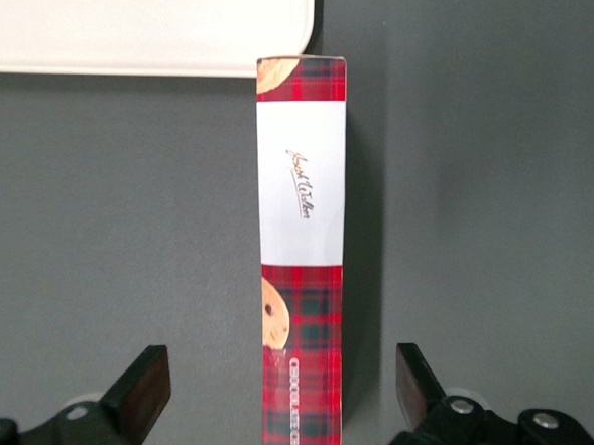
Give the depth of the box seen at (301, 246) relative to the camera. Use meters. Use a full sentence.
The distance from the camera to the box seen at (301, 246) is 0.176 m.

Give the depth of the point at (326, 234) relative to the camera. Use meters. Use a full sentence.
Measured from the camera, the point at (326, 234) is 0.175 m away.

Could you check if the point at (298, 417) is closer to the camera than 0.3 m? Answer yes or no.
yes

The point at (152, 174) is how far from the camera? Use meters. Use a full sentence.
The estimated depth of the point at (152, 174) from the camera is 0.261 m.

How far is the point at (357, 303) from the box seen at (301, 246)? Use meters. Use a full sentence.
The direct distance between the point at (357, 303) and the box seen at (301, 246) works out to 0.101 m.

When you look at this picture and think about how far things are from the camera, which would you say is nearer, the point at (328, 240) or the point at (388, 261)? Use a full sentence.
When the point at (328, 240) and the point at (388, 261) are compared by distance to the camera, the closer is the point at (328, 240).

